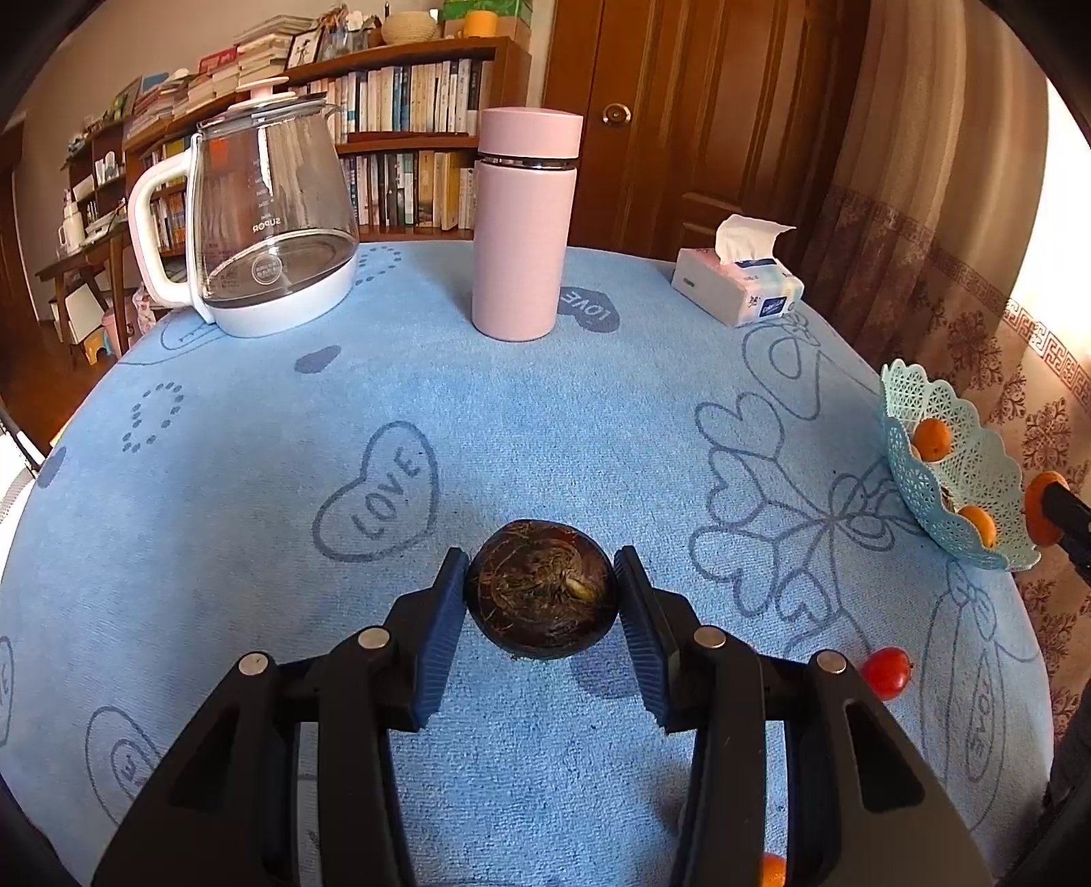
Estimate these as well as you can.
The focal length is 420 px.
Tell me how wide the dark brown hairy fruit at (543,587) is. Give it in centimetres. 4.2
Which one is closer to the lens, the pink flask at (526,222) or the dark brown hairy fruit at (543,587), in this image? dark brown hairy fruit
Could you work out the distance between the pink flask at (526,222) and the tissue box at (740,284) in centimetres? 21.6
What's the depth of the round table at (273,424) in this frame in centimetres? 20.6
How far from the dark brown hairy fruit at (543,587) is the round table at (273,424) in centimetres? 19.2
